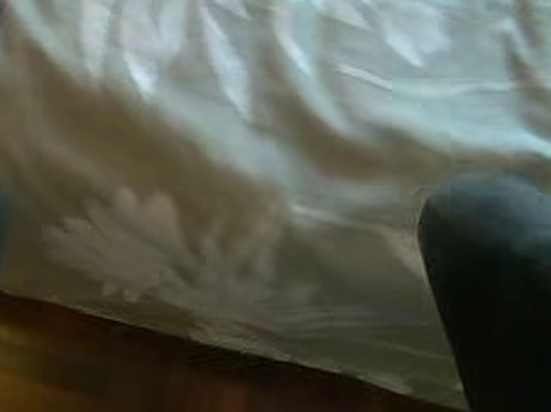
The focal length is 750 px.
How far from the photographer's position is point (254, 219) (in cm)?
33.1

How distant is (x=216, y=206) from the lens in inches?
12.97

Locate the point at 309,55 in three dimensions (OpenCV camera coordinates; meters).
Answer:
(0.013, -0.063, 0.311)

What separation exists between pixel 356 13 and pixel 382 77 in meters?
0.030

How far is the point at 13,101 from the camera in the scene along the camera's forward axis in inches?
11.97

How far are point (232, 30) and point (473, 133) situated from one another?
0.108 m

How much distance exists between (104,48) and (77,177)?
0.211 ft

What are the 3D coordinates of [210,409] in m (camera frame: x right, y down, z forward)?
(-0.064, 0.195, 0.711)

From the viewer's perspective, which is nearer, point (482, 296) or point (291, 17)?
point (482, 296)

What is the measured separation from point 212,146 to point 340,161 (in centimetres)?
5.4

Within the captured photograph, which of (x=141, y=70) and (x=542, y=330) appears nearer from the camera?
(x=542, y=330)

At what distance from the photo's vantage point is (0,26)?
29.2cm

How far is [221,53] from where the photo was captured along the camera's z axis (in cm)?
30.6

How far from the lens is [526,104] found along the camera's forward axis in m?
0.317

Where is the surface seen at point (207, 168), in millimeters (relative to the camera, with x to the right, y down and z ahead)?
(-31, -16, 319)

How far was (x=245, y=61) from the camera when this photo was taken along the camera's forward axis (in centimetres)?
30.8

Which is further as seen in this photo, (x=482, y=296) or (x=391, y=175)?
(x=391, y=175)

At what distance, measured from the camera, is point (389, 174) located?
0.317m

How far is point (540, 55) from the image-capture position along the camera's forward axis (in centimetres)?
32.1

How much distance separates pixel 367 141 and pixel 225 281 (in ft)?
0.363

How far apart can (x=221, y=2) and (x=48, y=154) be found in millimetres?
102
